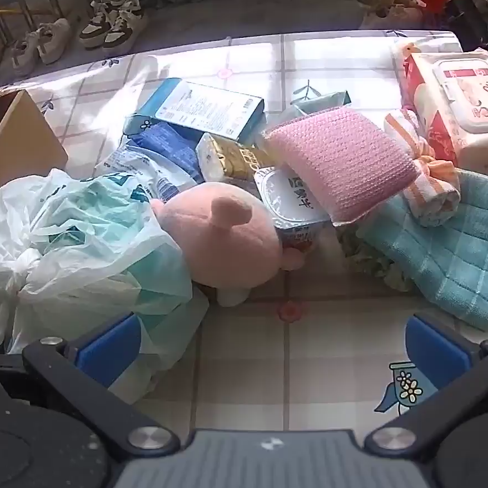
A hand reaching in from which edge of the photo is less likely to knock the orange-striped towel at pixel column 433, row 194, left or right?
[A] left [B] right
[A]
Should a rope on the orange-striped towel at pixel column 433, row 194 be pulled leftwards to centre it in the frame?
[A] yes [B] no
[A]
